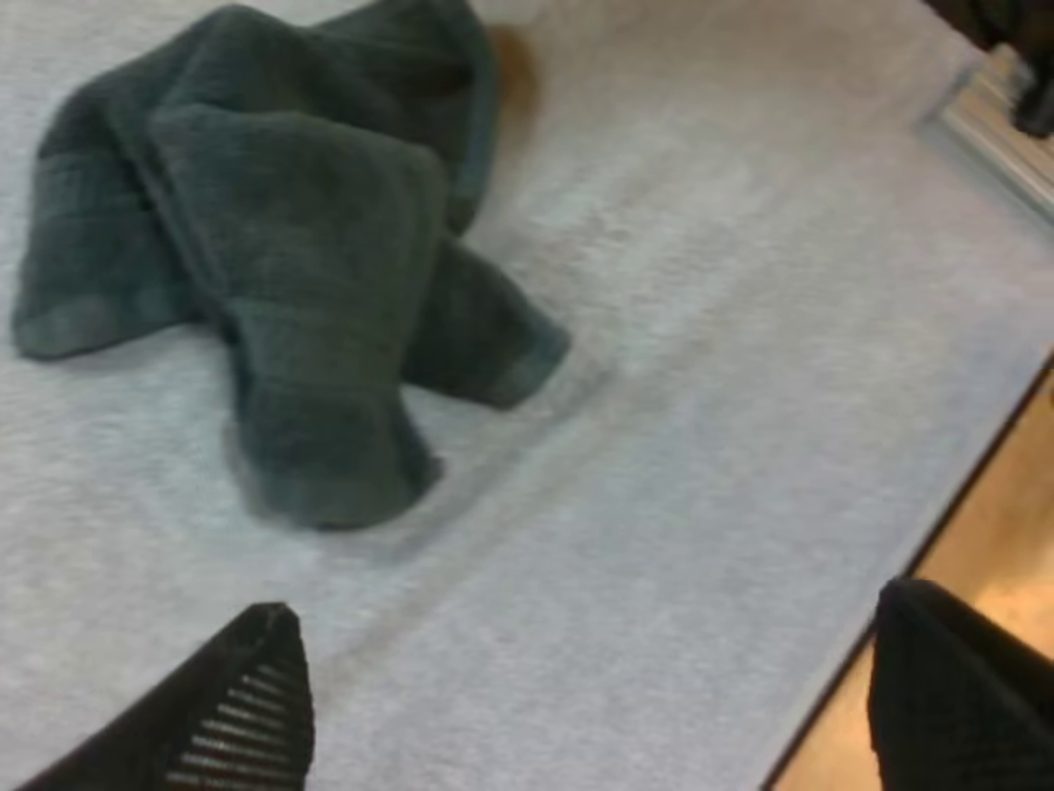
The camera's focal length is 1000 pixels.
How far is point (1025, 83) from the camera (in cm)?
52.4
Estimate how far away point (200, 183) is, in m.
0.334
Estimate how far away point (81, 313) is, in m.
0.348
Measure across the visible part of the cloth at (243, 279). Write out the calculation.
True size ~ 17.3 cm
Endpoints: (16, 340), (470, 220)
Size in the image = sqrt((470 - 16)**2 + (340 - 220)**2) = 470 px
